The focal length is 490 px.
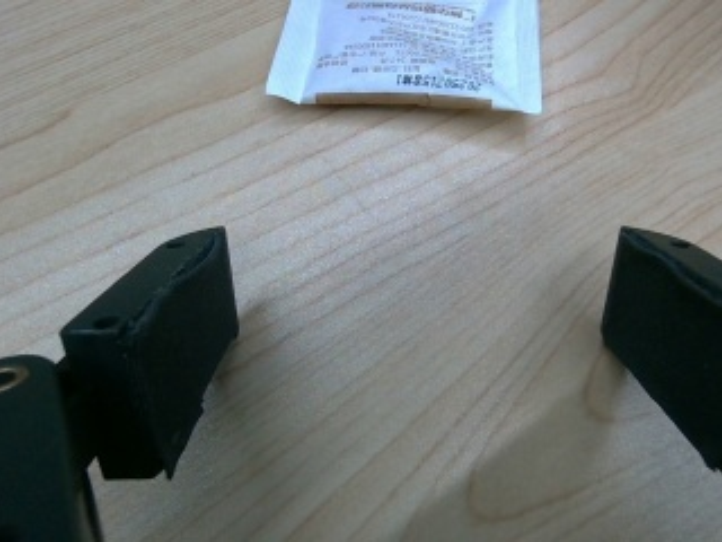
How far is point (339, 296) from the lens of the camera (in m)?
0.105

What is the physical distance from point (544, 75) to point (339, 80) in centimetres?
5.5

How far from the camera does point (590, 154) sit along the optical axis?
0.118 metres

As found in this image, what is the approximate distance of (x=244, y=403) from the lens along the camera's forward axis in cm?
9.7

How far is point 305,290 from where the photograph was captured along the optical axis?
106 millimetres

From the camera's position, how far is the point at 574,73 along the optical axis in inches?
5.08

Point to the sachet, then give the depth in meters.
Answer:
[407, 50], 0.124 meters

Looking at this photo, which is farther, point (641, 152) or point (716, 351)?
point (641, 152)

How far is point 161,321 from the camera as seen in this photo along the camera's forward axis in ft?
0.222

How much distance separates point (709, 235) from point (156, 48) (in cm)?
14.9

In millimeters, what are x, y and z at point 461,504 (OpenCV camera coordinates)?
(18, 42, 87)

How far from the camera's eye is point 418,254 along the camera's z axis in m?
0.109

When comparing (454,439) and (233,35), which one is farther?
(233,35)

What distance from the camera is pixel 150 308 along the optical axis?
6.6 cm

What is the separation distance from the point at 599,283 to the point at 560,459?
3.9cm

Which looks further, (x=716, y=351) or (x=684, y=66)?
(x=684, y=66)

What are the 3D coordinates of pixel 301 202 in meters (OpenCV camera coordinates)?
(-0.014, -0.016, 0.115)

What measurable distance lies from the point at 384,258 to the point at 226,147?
0.161 ft
